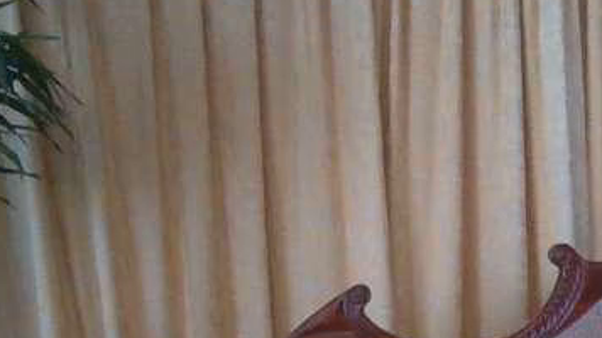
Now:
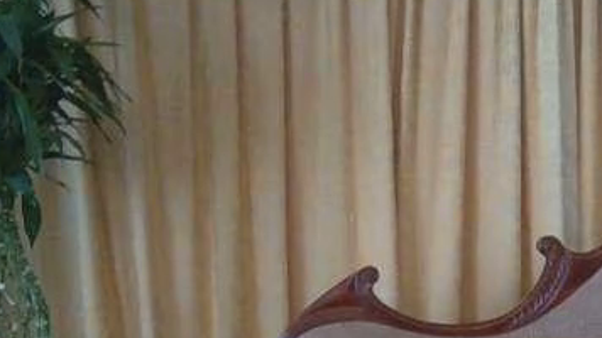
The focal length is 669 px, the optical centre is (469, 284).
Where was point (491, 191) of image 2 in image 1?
[492, 193]
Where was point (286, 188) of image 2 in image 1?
[265, 196]
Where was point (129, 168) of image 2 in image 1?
[87, 179]
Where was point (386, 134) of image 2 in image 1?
[374, 133]
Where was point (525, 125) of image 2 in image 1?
[528, 119]
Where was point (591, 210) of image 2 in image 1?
out of view
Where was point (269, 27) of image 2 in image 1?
[240, 17]
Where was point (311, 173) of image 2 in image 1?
[293, 178]
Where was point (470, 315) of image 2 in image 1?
[475, 335]
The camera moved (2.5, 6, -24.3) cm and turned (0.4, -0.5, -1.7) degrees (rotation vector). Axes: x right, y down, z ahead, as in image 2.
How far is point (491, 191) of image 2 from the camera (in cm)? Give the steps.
Same point in image 1: (492, 193)
Lens distortion: small
Without the rotation = (492, 193) rotated by (-0.4, 0.5, 1.7) degrees = (500, 199)
Disparity in x = 500 - 491 = 9 px, too small to triangulate
Depth: about 253.3 cm
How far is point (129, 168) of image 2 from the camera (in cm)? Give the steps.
Same point in image 1: (87, 179)
Lens distortion: small
Without the rotation = (87, 179) rotated by (-0.4, 0.5, 1.7) degrees = (98, 173)
Disparity in x = 98 - 129 = -31 px
Pixels from centre = 98 - 469 = -371 px
Depth = (focal length * move right - pixels from centre * move ahead) / disparity = (669 * 2.5 - (-371) * (-24.3)) / (-31) = (1672.5 - 9015.3) / (-31) = -7342.8 / (-31) = 236.9 cm
